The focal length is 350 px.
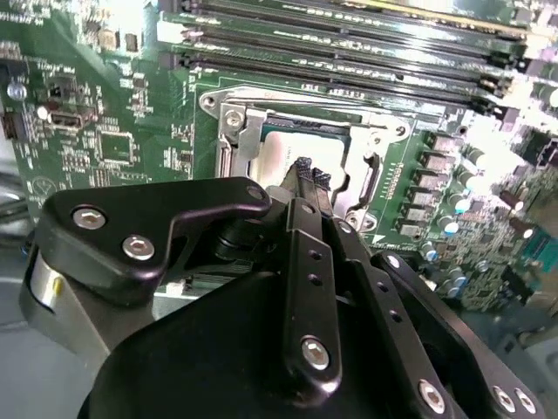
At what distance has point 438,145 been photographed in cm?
16.9

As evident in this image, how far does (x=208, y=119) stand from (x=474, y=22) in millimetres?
124

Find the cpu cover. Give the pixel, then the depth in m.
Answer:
[238, 131], 0.166 m

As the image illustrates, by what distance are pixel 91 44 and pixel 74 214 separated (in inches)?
4.43

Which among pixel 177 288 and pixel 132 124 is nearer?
pixel 132 124

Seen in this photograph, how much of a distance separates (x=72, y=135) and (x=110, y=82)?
3.5 centimetres

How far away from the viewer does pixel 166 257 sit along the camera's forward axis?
0.241 feet

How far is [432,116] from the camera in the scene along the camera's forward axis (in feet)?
0.551

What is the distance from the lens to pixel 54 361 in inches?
6.62

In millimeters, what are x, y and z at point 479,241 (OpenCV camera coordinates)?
(123, 20, 208)

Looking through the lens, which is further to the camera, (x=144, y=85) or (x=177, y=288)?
(x=177, y=288)

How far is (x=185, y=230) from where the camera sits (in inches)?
3.55

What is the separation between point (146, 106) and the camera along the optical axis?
0.163 metres

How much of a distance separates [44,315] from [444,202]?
0.189 m

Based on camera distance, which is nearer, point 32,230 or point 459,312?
point 32,230

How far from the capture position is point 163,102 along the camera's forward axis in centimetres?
16.2

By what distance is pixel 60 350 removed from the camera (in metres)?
0.173

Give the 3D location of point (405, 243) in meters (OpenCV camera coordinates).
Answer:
(0.077, 0.021, 0.208)
